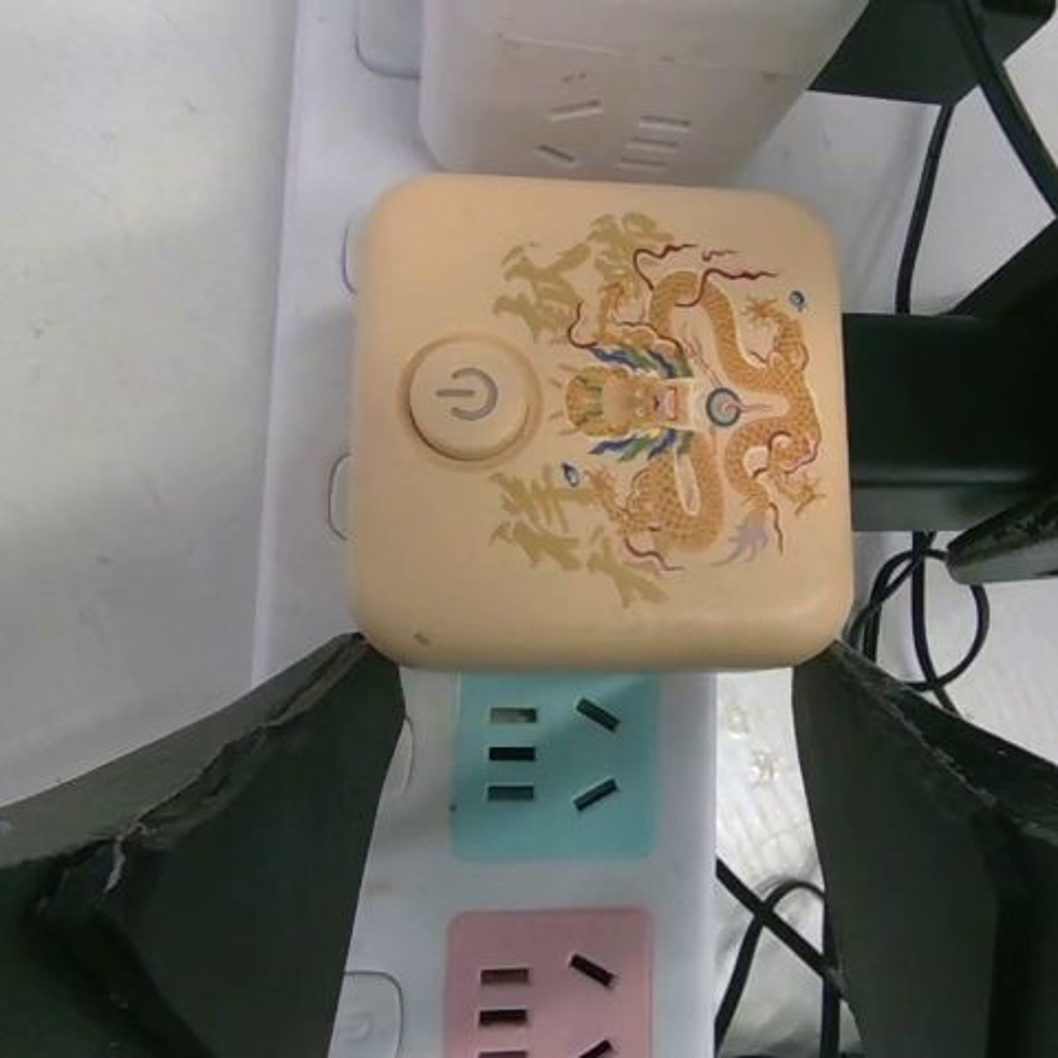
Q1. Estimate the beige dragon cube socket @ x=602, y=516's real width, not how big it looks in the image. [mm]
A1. Roughly 57 mm.

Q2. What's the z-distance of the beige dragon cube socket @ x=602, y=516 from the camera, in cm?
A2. Its depth is about 11.0 cm.

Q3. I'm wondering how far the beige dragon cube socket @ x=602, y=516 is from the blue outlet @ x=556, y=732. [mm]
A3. About 62 mm, straight-line.

